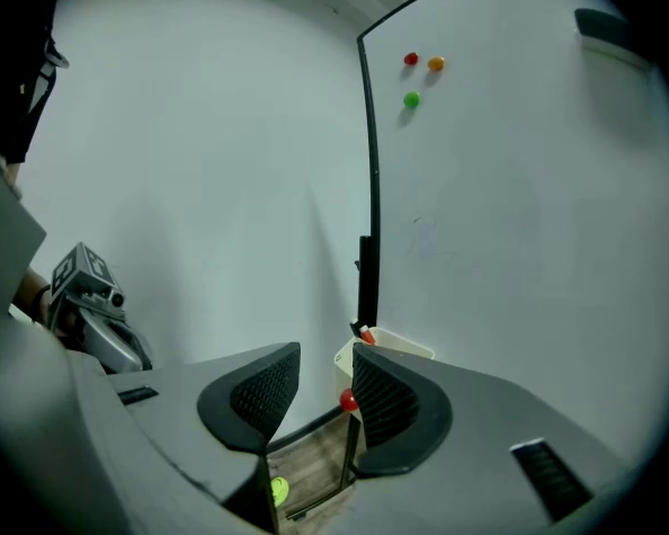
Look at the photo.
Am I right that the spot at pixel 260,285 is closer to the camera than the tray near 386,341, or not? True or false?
False.
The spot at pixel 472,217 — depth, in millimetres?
It's 169 millimetres away.
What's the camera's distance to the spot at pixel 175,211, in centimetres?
Close to 39.5 centimetres.
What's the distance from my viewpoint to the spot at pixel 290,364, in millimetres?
Estimated at 92 millimetres.
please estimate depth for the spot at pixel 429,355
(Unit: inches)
Around 8.5 inches.
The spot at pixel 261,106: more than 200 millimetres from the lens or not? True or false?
True.
